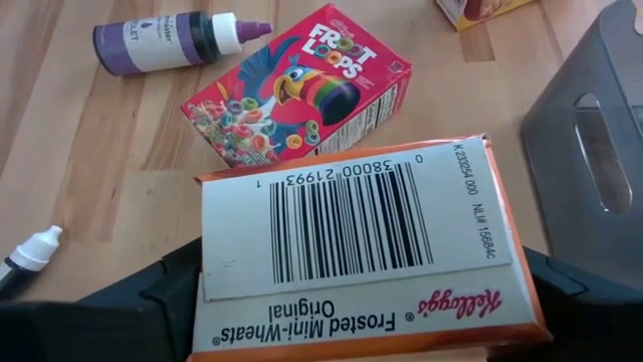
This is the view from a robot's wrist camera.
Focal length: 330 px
Please report the distance between the lens and the spot at (474, 127). Report lengths in inches. No need to be exact.
=> 9 inches
Is the spot at (358, 214) nearer to the point the photo was taken from than the purple bottle near (171, 45)?
=> yes
Does the camera see the spot at (86, 43) from a shorter distance than the spot at (230, 16)?
=> no
what is distance of the spot at (141, 97) to the camera
Report lengths in inches. No need to be exact.
=> 9 inches
Find the depth of the spot at (348, 78). Report lengths in inches. No need to be exact.
=> 7 inches
Does the gap between the lens and the spot at (594, 25) exceed 10 inches?
=> no
